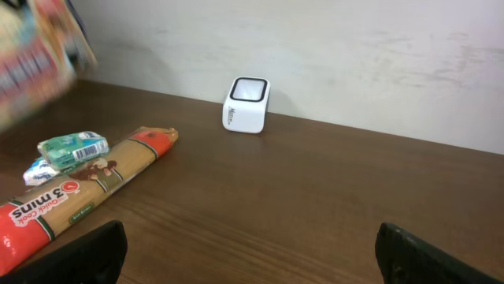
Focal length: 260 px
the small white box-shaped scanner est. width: 90 mm
